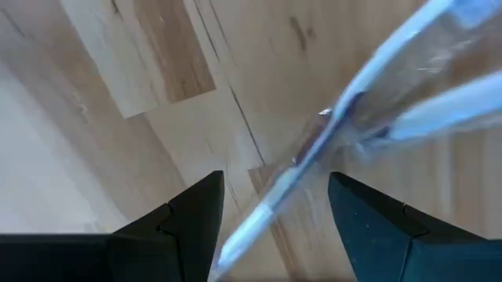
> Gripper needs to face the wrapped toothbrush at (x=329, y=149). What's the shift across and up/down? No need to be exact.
It needs 27 millimetres right and 11 millimetres up.
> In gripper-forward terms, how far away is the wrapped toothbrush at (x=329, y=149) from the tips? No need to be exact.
17 millimetres in the pointing direction.
